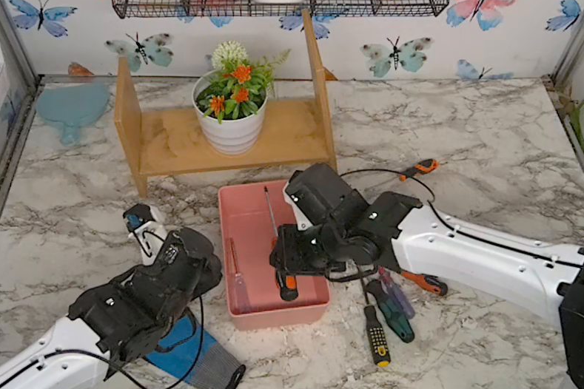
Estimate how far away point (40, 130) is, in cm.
114.3
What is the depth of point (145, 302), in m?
0.618
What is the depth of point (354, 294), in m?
0.926
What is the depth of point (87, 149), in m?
1.116
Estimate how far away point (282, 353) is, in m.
0.865
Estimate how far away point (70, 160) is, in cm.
109.9
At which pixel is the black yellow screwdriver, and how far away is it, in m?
(380, 344), 0.847 m
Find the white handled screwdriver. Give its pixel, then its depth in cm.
(240, 299), 90.6 cm
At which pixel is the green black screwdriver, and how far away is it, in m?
(392, 316), 0.870 m
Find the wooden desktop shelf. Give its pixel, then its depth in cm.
(296, 132), 104.9 cm
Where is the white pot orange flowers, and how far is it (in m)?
(230, 99), 0.901 m
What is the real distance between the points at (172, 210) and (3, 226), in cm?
30.3
